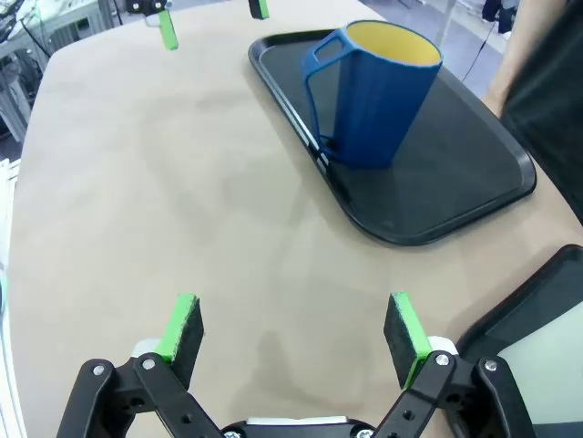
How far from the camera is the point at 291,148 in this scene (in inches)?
12.14

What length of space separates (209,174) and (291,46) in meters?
0.245

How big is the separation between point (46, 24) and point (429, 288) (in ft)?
5.100

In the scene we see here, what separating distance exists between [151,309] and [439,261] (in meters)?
0.231

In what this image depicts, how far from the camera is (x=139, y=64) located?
380 mm

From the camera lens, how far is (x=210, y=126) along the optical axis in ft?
1.042

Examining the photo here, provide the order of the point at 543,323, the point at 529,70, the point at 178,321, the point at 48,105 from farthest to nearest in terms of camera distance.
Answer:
the point at 529,70, the point at 48,105, the point at 543,323, the point at 178,321

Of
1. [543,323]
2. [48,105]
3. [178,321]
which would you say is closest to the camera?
[178,321]

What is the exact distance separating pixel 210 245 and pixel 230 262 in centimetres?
2.2

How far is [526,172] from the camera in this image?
1.042 ft

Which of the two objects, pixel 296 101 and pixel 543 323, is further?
pixel 296 101

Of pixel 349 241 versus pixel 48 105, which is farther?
pixel 48 105

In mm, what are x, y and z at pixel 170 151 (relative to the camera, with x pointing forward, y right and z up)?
(297, -117, 73)

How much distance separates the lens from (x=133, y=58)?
0.389m

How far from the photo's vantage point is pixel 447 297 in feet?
0.788

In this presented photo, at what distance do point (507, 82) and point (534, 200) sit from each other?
9.76 inches

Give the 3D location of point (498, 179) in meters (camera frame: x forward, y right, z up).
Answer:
(0.310, 0.227, 0.053)

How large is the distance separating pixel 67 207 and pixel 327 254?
0.240m

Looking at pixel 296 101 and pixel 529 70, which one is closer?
pixel 296 101

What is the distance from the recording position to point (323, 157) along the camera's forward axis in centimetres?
29.7

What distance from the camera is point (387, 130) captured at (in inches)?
10.03

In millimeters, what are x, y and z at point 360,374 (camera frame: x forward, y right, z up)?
(207, 47, -100)

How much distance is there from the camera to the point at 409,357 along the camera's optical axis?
108 millimetres
